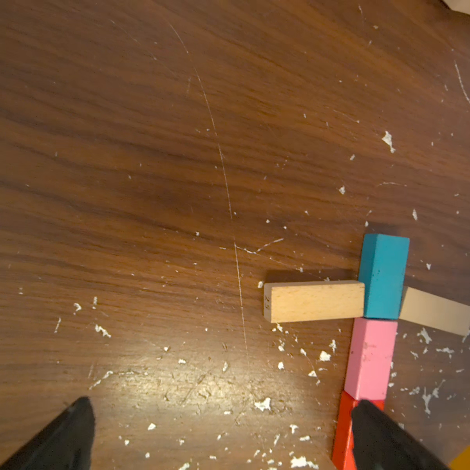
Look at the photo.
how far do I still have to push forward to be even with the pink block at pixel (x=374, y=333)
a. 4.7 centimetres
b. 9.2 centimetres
b.
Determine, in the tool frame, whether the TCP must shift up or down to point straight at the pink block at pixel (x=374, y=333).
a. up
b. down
b.
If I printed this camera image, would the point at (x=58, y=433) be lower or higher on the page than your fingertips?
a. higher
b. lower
b.
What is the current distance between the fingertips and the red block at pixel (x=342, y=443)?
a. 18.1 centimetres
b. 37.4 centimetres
a.
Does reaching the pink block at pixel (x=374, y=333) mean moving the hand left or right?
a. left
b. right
b.
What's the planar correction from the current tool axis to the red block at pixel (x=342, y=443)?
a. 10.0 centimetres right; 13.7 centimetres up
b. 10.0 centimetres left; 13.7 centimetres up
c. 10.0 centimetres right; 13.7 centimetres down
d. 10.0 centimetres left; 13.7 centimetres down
c.
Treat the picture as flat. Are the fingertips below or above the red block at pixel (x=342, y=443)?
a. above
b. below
a.
